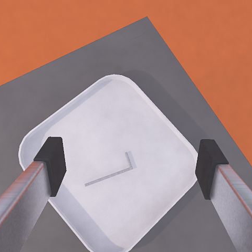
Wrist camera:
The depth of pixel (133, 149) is 12.3 in.
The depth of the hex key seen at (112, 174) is 11.8 in.
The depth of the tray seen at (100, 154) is 12.0 in.
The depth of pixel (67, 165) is 11.7 in.
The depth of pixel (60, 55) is 51.2 in.
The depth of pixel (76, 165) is 11.8 in.
